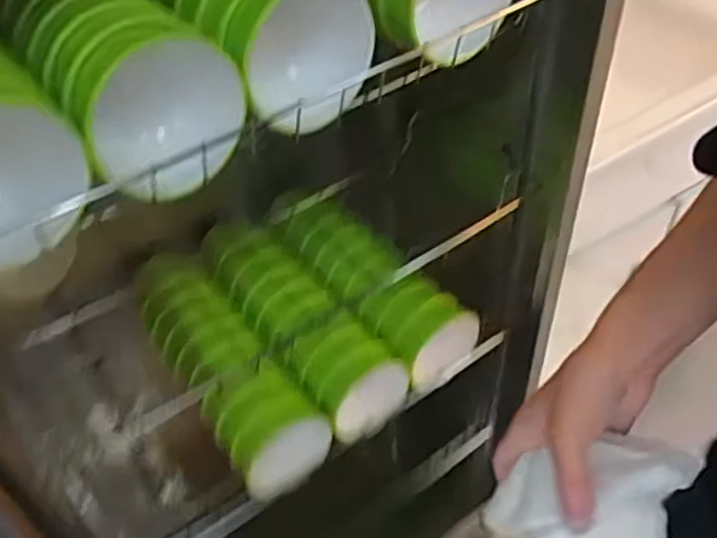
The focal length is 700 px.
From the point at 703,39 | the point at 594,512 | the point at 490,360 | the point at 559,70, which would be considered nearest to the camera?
the point at 594,512

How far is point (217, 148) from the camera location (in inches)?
17.81

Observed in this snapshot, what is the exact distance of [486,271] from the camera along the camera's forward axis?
889 mm

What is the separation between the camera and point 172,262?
3.107 feet

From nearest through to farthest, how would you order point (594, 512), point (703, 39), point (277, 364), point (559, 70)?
1. point (594, 512)
2. point (559, 70)
3. point (277, 364)
4. point (703, 39)

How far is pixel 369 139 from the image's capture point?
0.953 meters

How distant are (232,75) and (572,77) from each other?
42.1cm

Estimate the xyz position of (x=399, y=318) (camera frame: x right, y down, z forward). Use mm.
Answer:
(49, 60, 857)

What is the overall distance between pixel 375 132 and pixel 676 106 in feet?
1.323

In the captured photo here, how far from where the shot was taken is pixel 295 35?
51.5cm

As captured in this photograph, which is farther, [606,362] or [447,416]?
[447,416]

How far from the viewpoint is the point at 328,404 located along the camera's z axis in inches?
31.42

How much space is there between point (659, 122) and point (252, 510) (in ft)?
2.299

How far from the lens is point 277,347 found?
0.809 m

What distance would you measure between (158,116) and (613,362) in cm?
32.8

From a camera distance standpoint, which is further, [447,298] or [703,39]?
[703,39]

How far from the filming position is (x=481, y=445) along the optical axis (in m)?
1.024

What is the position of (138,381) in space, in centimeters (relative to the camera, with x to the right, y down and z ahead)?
(-32.0, 16.3, 100.6)

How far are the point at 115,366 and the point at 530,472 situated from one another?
69.0cm

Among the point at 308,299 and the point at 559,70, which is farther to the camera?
the point at 308,299

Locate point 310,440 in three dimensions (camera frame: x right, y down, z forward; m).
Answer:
(-0.054, 0.191, 0.780)

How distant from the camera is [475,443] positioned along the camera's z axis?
3.360ft

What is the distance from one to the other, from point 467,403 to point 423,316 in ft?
0.616
